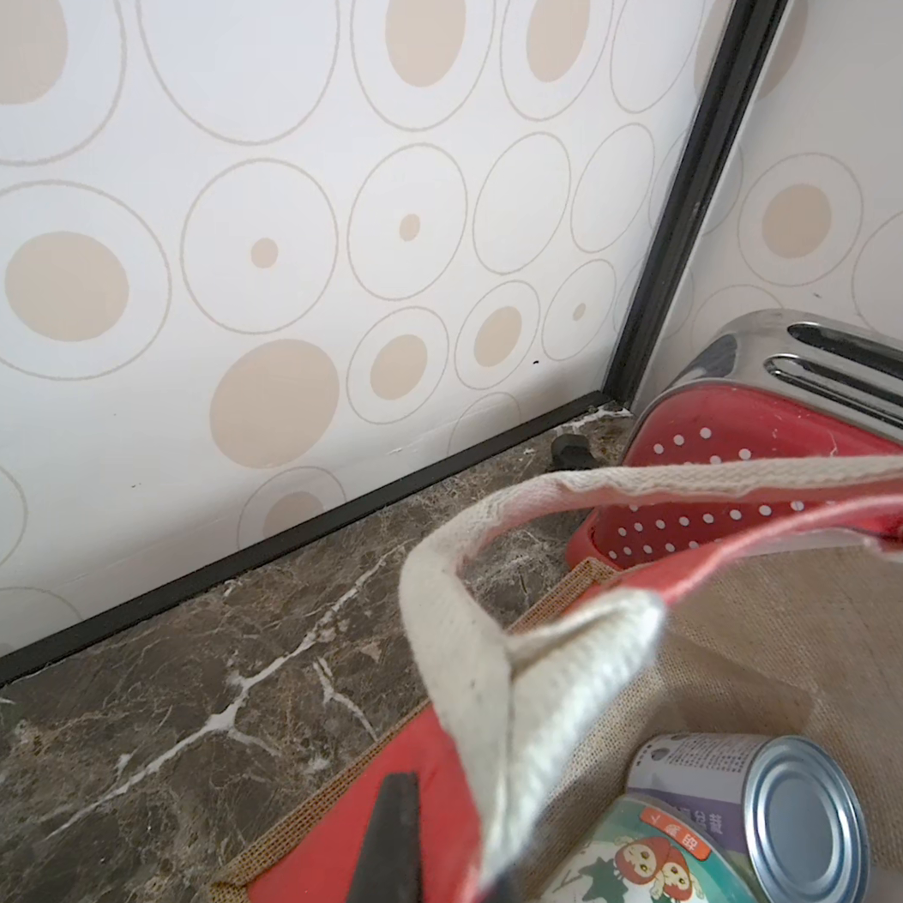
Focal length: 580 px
to get centred horizontally in the frame, the silver-ended can @ [763, 792] needs to go left.
The move from the silver-ended can @ [763, 792] to the cartoon label @ [649, 896] in camera left/right, up/down and forward/back is 0.053 meters left, 0.037 meters down and 0.008 meters back.
